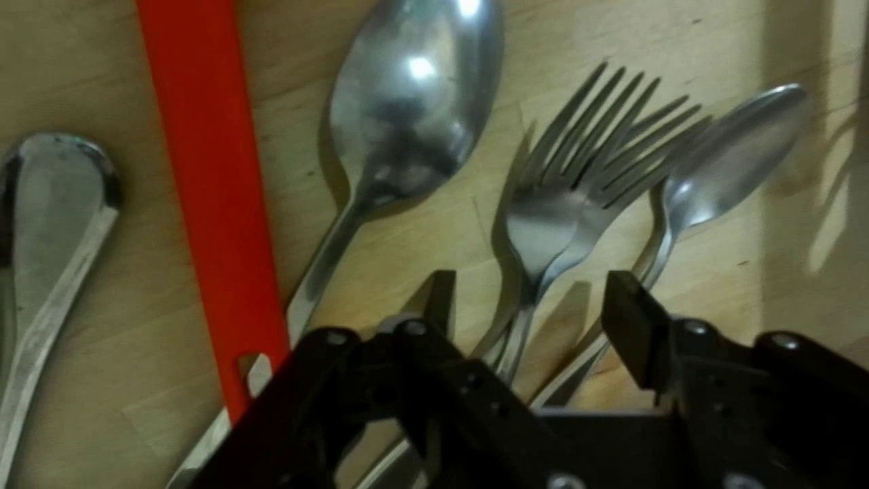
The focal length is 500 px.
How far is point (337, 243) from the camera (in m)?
0.14
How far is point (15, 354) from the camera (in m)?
0.13
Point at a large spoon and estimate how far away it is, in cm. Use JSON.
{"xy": [414, 102], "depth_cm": 12.9}
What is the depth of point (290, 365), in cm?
10.7
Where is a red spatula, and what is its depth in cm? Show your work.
Pixel: (210, 170)
Opposite edges: (182, 212), (263, 196)
Apparent span = √((263 − 182)² + (212 − 196)²) = 83 px
Real span ≈ 2.0 cm
Depth = focal length × real span / apparent span = 500 × 2.0 / 83 = 12.0 cm
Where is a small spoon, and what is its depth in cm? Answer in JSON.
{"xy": [741, 156], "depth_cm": 15.9}
